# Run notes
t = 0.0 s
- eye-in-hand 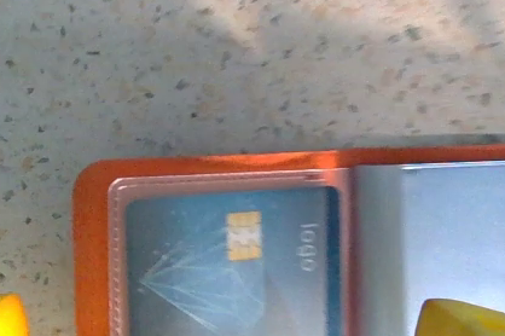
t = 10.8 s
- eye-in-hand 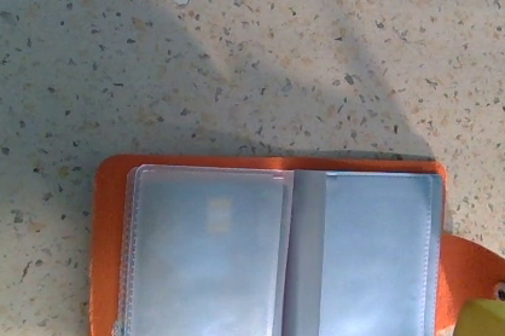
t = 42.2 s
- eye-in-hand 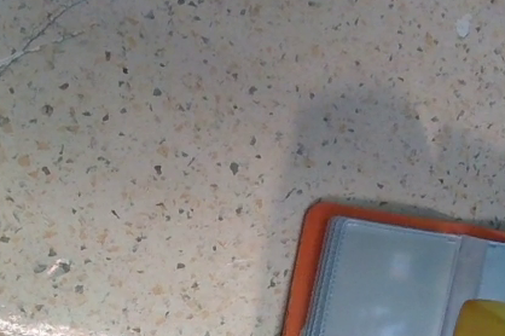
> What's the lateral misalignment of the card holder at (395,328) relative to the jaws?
Right: 0.069 m.
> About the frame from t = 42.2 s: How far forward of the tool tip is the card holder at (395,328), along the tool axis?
0.067 m.
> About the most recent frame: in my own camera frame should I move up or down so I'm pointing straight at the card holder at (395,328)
Down.
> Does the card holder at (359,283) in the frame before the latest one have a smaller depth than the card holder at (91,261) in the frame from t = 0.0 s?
No.
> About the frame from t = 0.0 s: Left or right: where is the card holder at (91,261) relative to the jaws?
Left.
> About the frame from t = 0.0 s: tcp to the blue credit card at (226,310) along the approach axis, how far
0.020 m.
